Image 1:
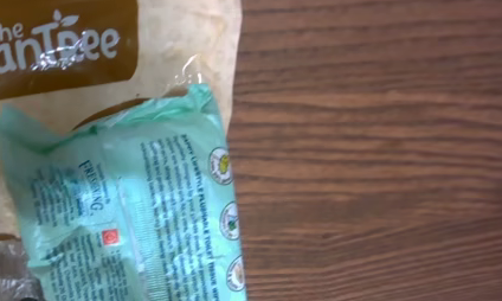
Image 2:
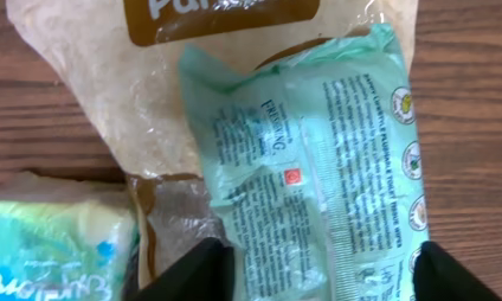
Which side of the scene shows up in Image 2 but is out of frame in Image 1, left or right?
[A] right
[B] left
B
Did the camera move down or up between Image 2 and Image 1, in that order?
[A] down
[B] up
B
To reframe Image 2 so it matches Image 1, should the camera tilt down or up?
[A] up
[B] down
A
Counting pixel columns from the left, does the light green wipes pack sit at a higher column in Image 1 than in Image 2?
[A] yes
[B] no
B
